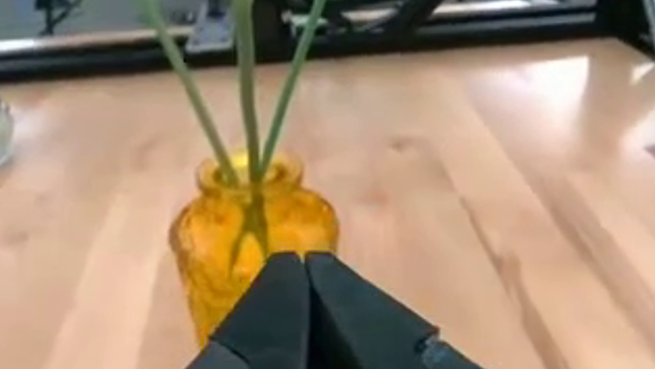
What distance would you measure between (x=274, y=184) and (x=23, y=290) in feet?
0.632

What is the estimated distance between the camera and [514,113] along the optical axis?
0.572 metres

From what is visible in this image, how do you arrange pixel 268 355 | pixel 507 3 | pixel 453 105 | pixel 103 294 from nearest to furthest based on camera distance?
pixel 268 355 → pixel 103 294 → pixel 453 105 → pixel 507 3

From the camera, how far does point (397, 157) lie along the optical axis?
510mm

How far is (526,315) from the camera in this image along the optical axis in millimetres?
349

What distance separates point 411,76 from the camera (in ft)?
2.168

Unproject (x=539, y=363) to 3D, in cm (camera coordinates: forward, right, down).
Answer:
(31.9, 9.4, 8.1)

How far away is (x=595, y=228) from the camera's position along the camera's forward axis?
419mm

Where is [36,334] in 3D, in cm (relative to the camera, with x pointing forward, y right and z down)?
(34.1, -15.4, 7.9)

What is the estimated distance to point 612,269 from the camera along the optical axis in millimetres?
381

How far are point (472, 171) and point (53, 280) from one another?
28.8cm

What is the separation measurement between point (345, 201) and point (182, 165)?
0.136 meters

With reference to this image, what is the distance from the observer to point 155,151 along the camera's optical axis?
0.535 meters

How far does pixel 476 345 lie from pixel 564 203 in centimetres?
15.1

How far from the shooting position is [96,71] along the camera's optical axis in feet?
2.319

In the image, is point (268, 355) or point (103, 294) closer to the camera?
point (268, 355)

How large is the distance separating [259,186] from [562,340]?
16.4 centimetres

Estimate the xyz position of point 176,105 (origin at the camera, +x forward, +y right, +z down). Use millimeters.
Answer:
(623, -143, -75)

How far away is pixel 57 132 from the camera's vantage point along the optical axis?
1.898 ft

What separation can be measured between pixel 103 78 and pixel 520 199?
1.521 feet

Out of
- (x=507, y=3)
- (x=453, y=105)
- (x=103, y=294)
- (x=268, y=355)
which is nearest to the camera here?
(x=268, y=355)
